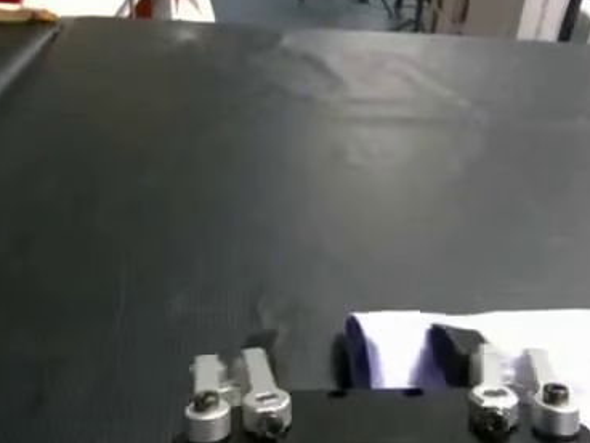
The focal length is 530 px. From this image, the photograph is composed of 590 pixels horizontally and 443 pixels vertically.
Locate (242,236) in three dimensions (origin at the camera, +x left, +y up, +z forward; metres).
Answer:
(0.028, -0.008, 0.293)

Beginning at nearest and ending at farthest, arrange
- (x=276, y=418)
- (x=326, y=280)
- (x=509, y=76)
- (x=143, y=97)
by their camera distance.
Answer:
(x=276, y=418) < (x=326, y=280) < (x=143, y=97) < (x=509, y=76)

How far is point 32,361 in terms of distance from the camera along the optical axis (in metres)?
0.23

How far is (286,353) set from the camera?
23.5 centimetres

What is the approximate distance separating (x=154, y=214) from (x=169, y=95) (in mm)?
144

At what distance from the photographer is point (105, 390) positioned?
8.68 inches

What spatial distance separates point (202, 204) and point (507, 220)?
0.18 meters

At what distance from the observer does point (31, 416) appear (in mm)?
212

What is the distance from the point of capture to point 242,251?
28.4cm

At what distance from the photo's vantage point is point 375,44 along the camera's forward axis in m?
0.51

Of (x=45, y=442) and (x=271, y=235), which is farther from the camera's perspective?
(x=271, y=235)

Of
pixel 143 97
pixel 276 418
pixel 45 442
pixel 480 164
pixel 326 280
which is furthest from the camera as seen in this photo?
pixel 143 97

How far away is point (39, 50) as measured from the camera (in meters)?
0.47

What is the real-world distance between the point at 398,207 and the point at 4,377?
0.702ft

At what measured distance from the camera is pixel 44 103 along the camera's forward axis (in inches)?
15.76

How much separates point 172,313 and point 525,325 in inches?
6.79

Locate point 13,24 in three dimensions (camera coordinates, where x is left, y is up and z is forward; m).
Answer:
(0.261, 0.183, 0.512)

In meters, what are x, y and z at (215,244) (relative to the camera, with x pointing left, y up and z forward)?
(0.042, -0.012, 0.288)

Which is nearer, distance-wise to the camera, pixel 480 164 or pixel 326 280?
pixel 326 280

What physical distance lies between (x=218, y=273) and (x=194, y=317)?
0.03 meters

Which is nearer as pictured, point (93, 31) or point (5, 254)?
point (5, 254)

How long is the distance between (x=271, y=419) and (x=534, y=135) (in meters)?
0.32

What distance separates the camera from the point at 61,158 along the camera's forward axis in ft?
1.14
